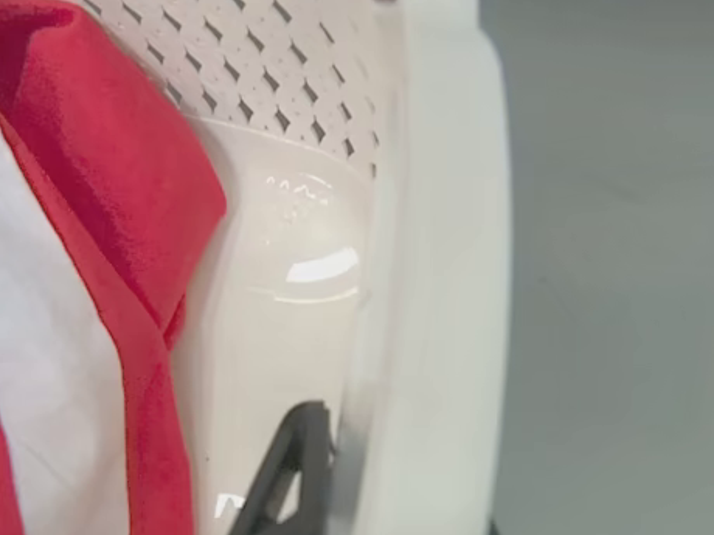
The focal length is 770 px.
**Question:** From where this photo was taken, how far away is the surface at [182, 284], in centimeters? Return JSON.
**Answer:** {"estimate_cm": 18.3}

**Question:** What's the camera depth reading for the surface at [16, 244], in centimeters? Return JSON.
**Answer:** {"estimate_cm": 16.2}

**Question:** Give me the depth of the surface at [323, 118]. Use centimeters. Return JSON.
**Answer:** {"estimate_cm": 17.1}

